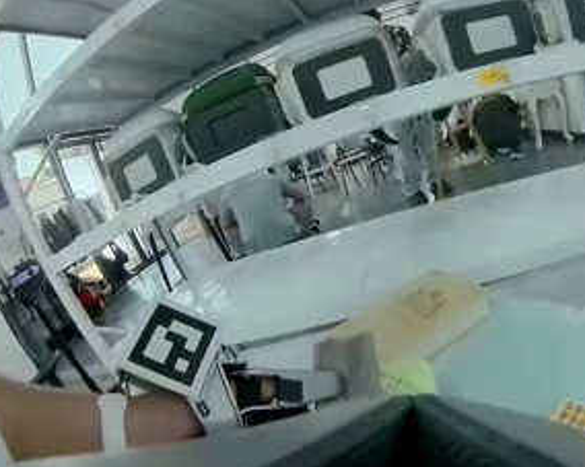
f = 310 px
distance from camera to the fan near (406, 377): 276 millimetres
distance from camera to the cloth near (347, 361): 303 millimetres
distance from camera to the point at (431, 229): 894 millimetres
distance from camera to the point at (491, 19): 546 millimetres
distance from camera to the point at (456, 97): 492 millimetres
distance from camera to the point at (353, 175): 4307 millimetres
camera-to-point at (546, 134) distance: 2693 millimetres
